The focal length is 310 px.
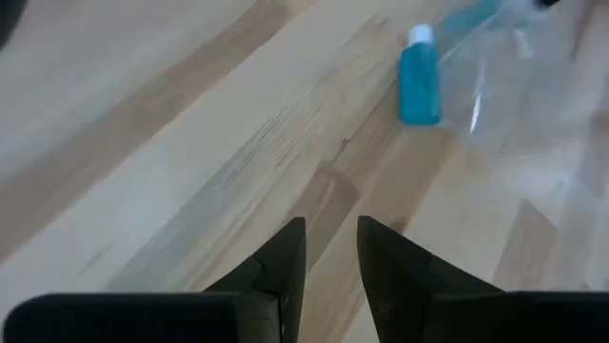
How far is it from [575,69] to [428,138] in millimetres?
269

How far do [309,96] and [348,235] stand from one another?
108mm

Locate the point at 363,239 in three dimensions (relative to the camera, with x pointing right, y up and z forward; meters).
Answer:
(0.018, -0.021, 0.099)

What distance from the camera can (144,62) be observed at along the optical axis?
201 mm

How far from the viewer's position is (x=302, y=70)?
0.241m

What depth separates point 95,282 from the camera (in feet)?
0.530

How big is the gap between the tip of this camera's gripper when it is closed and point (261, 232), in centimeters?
9.8

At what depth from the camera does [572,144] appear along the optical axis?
0.333 metres

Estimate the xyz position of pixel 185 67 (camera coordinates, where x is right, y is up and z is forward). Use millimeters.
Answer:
(-83, 73, 209)

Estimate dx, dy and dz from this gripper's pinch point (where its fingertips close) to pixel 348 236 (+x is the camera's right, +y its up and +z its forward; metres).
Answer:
(0.020, -0.025, 0.108)

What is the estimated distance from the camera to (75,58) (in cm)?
18.7

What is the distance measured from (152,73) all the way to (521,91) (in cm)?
35.7

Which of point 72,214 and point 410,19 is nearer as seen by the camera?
point 72,214

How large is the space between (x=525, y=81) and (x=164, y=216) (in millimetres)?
381

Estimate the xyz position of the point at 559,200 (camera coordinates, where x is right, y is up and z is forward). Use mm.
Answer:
(251, -26, 303)

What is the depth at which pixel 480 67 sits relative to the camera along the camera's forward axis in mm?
316

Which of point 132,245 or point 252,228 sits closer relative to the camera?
point 132,245

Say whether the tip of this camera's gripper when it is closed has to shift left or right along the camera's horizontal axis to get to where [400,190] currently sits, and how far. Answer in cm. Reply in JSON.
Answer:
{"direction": "right", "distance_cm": 6.3}

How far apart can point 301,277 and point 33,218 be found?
158 millimetres

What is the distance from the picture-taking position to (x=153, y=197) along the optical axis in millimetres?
182

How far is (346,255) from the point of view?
0.698 feet

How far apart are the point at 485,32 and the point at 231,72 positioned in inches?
11.23

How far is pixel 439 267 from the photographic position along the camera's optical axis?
2.69 inches

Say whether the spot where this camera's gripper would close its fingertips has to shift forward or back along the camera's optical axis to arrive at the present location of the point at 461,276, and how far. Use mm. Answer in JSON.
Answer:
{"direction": "back", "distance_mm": 45}

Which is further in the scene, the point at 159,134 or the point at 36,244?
the point at 159,134

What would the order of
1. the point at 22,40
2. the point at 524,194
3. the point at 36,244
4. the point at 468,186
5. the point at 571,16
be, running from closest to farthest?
the point at 36,244, the point at 22,40, the point at 468,186, the point at 524,194, the point at 571,16

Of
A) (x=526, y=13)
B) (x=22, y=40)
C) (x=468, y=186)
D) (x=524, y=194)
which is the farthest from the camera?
(x=526, y=13)
